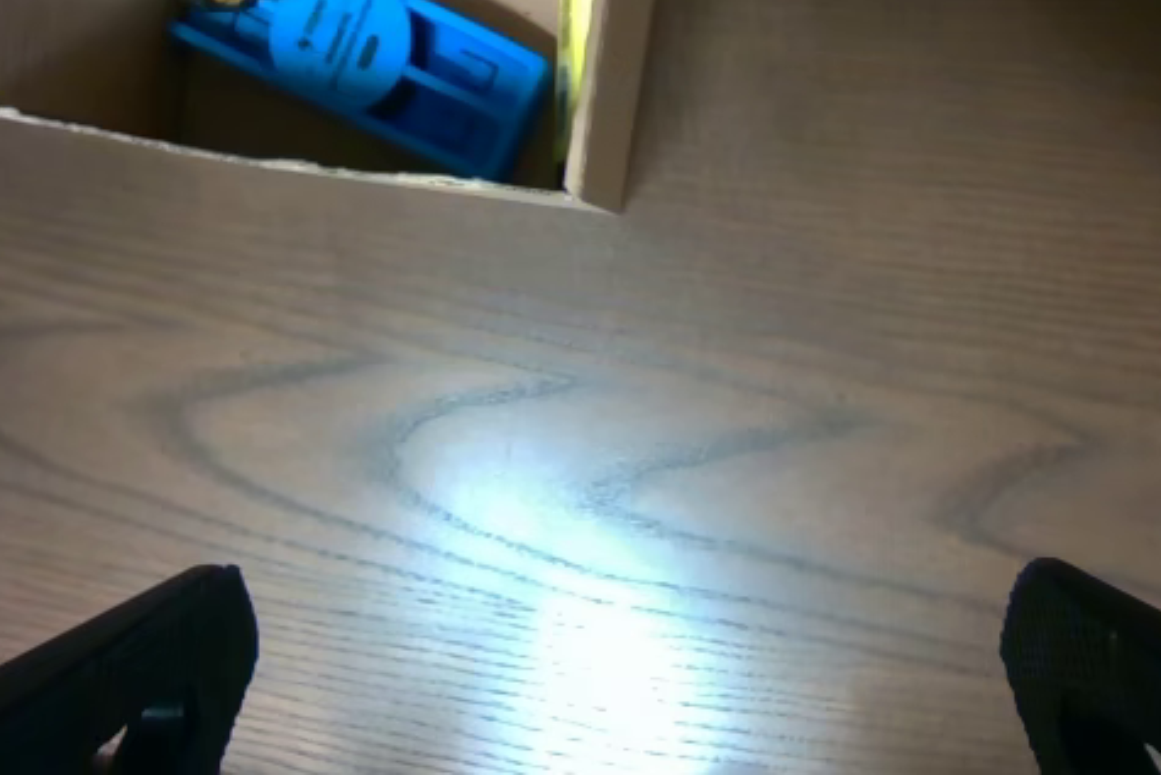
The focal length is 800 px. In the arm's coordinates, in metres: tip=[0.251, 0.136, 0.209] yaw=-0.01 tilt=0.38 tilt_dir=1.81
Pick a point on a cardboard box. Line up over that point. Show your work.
Cardboard box: at (69, 62)
Where the gripper would land: (683, 386)
Error right in the picture ~ -0.204 m
Error up in the picture ~ 0.115 m
Picture right, in the arm's axes = (cos(yaw), sin(yaw)) = (cos(-0.01), sin(-0.01)) = (1.000, -0.010)
Picture up, in the arm's axes = (-sin(yaw), cos(yaw)) = (0.010, 1.000)
Move = error right * picture right + error up * picture up = -0.204 * (1.000, -0.010) + 0.115 * (0.010, 1.000) = (-0.203, 0.117) m
Goal = tip + move = (0.251, 0.136) + (-0.203, 0.117) = (0.048, 0.253) m
Length of the move = sqrt((-0.203)**2 + 0.117**2) = 0.234 m
Lined up already (within 0.02 m)? 0.234 >= 0.02, so no
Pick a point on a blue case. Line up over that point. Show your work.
Blue case: at (345, 40)
Where the gripper would land: (683, 386)
Error right in the picture ~ -0.121 m
Error up in the picture ~ 0.129 m
Picture right, in the arm's axes = (cos(yaw), sin(yaw)) = (cos(-0.01), sin(-0.01)) = (1.000, -0.010)
Picture up, in the arm's axes = (-sin(yaw), cos(yaw)) = (0.010, 1.000)
Move = error right * picture right + error up * picture up = -0.121 * (1.000, -0.010) + 0.129 * (0.010, 1.000) = (-0.120, 0.130) m
Goal = tip + move = (0.251, 0.136) + (-0.120, 0.130) = (0.131, 0.266) m
Length of the move = sqrt((-0.120)**2 + 0.130**2) = 0.177 m
Lined up already (within 0.02 m)? 0.177 >= 0.02, so no
